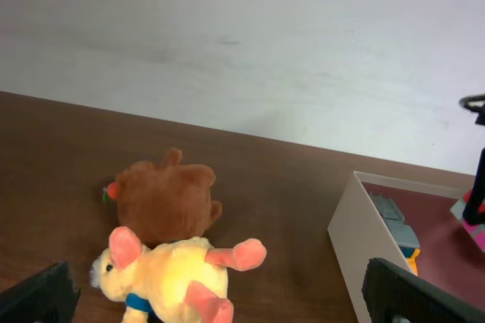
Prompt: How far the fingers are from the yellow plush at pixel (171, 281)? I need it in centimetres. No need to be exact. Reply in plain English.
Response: My estimate: 14 cm.

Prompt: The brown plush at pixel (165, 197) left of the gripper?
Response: yes

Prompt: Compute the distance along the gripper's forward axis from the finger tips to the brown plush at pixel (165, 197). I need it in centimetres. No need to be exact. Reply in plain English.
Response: 18 cm or so.

